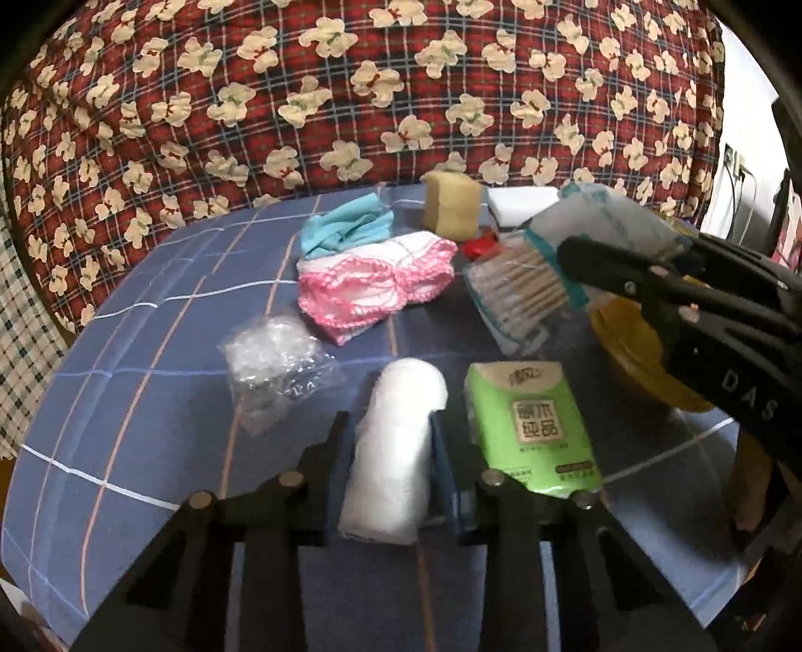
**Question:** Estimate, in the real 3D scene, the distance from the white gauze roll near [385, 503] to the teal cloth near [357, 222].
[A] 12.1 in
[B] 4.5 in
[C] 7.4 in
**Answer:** C

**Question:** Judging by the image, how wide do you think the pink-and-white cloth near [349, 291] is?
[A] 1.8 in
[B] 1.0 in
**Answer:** A

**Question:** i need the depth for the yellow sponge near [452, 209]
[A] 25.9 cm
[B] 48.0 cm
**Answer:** A

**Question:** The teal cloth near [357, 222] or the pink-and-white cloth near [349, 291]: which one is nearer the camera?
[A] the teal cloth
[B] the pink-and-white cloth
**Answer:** B

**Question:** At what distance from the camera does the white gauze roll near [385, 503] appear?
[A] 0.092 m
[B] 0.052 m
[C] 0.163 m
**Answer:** A

